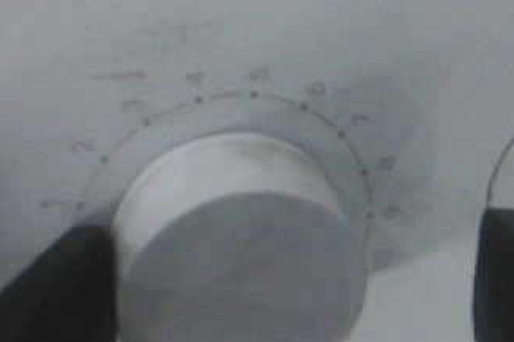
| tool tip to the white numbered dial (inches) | 0.5 |
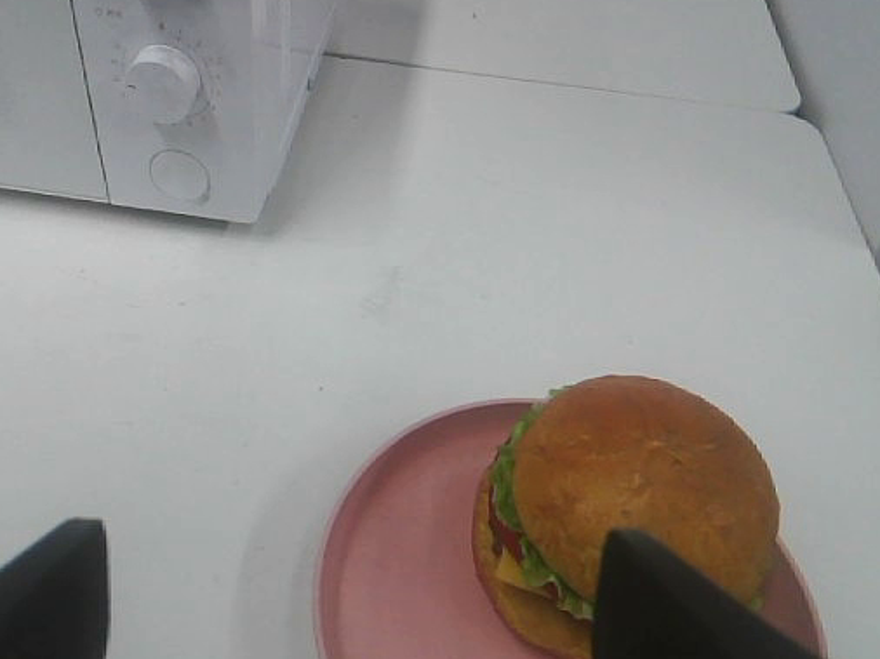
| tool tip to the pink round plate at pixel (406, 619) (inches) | 10.1 |
